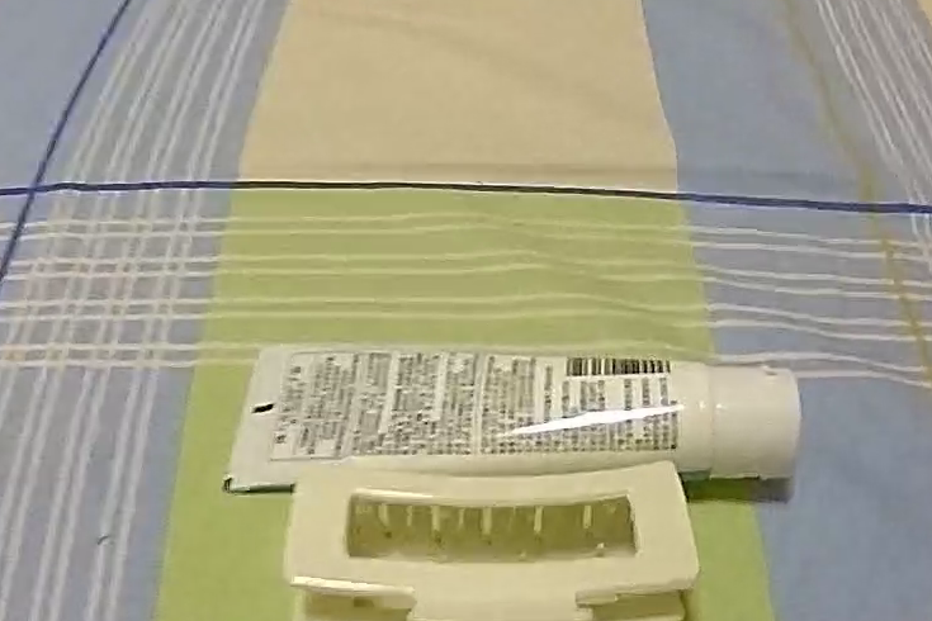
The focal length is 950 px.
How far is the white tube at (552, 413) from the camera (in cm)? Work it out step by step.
True size ≈ 14.5 cm
Opposite edges: (237, 420), (801, 408)
Size in pixels = sqrt((801 - 237)^2 + (420 - 408)^2) = 564 px
Distance = focal length * true size / size in pixels = 950 * 14.5 / 564 = 24.4 cm
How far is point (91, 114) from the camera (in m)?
0.323
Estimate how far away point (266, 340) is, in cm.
26.7
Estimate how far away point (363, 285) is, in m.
0.278
